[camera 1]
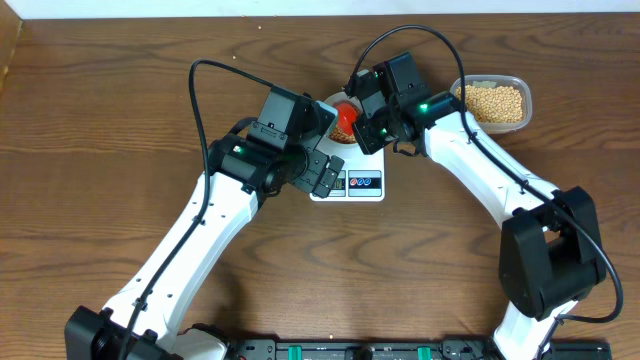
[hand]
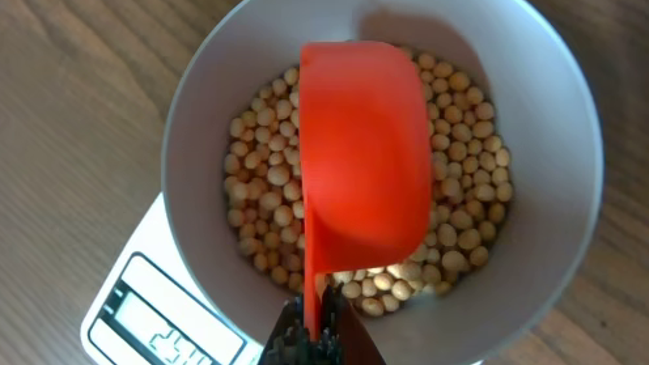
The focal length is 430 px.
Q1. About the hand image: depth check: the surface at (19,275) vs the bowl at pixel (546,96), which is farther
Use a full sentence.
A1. Between the surface at (19,275) and the bowl at pixel (546,96), the one lying at greater depth is the surface at (19,275).

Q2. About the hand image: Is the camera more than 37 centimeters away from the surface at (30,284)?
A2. No

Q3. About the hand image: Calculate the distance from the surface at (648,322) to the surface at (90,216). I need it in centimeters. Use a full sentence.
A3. Taking depth into account, the surface at (648,322) and the surface at (90,216) are 26.5 centimeters apart.

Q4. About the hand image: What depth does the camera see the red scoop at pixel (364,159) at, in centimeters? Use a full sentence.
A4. In camera coordinates, the red scoop at pixel (364,159) has a depth of 9.6 centimeters.

